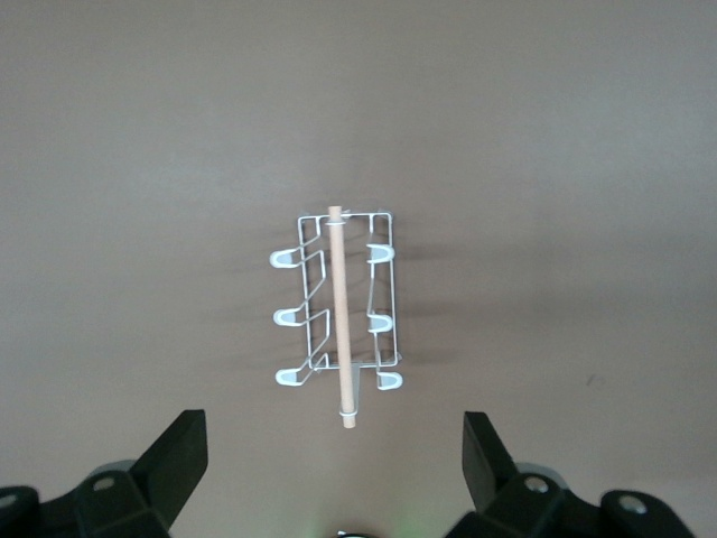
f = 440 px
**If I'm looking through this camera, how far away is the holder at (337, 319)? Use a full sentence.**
The holder at (337, 319) is at a depth of 47.4 cm.

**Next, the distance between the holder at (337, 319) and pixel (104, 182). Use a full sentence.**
As the crow flies, the holder at (337, 319) to pixel (104, 182) is 42.9 cm.

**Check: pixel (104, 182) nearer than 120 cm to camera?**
yes

